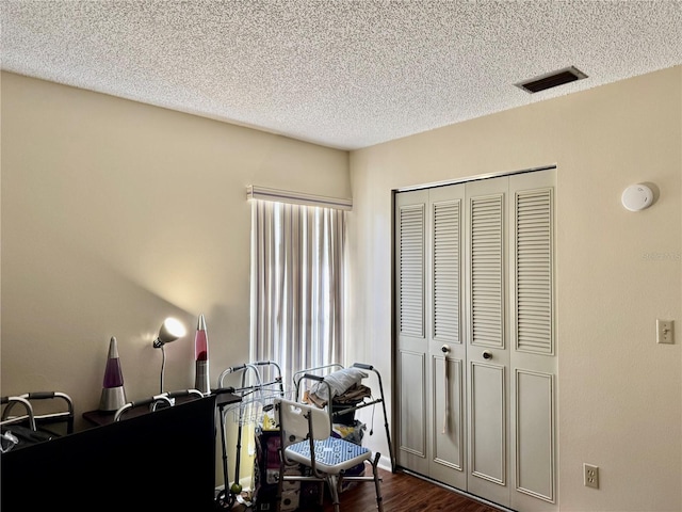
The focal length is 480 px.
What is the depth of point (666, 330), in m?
2.30
